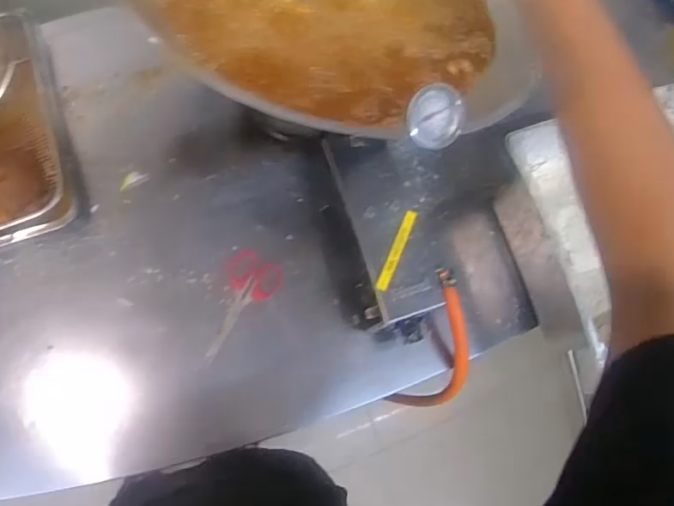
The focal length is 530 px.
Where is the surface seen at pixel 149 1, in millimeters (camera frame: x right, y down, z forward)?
(-192, -275, 501)

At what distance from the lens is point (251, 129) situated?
0.74 m

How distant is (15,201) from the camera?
1.856 ft

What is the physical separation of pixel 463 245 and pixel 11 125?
2.230 feet

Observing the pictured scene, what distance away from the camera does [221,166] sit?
0.71 meters

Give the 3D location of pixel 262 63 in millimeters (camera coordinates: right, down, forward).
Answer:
(-69, -189, 502)

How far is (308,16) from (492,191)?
385 millimetres

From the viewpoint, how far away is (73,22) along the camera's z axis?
67.0 cm

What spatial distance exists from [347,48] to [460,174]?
29.1cm

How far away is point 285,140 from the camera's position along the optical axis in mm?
751

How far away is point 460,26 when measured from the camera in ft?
1.93

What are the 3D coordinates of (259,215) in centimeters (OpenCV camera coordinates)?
(-10.5, -5.1, 70.4)

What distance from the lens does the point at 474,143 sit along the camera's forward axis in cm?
72.9

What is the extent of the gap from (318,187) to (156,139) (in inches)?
9.41

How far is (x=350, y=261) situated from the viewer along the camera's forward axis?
0.73 meters

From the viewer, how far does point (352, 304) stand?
721mm
